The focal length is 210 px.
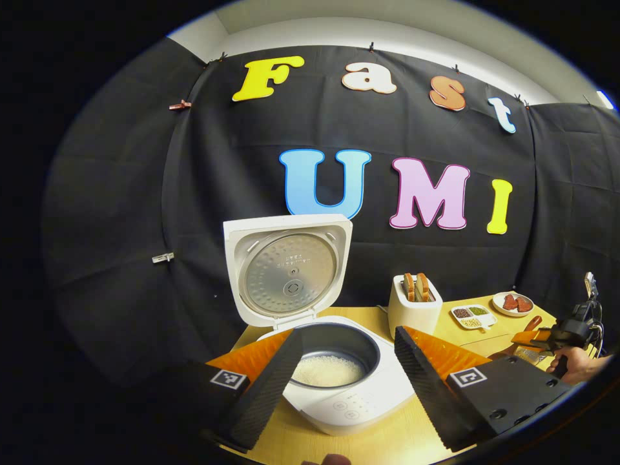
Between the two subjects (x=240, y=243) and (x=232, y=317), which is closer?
(x=240, y=243)

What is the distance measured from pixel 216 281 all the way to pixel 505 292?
128.6 centimetres

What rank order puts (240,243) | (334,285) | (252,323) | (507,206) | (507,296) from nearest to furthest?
(240,243)
(252,323)
(334,285)
(507,296)
(507,206)

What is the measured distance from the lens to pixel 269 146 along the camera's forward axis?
0.707 meters

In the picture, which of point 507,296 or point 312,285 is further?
point 507,296

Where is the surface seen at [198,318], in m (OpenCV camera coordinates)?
(-0.539, 0.439, 0.791)

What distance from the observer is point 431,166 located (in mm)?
669

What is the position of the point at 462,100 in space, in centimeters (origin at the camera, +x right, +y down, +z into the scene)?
(68.1, -74.0, 58.5)

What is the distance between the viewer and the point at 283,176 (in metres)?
0.722

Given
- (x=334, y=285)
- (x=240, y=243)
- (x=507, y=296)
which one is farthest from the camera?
(x=507, y=296)

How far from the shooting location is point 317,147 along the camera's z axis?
0.697m

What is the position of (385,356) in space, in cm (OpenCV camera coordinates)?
(12.1, 24.7, 28.0)

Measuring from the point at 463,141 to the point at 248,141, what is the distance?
2.960 ft

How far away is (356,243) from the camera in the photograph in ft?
2.411

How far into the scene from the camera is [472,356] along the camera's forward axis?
0.066m

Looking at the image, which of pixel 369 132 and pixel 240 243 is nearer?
pixel 240 243

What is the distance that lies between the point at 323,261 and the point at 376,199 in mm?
420

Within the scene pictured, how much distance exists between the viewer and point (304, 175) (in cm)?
71.6

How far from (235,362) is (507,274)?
48.52 inches

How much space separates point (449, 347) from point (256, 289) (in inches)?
12.62

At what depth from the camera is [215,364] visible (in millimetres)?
84

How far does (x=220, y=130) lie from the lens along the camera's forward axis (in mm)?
701

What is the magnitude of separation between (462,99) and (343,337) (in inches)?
47.30
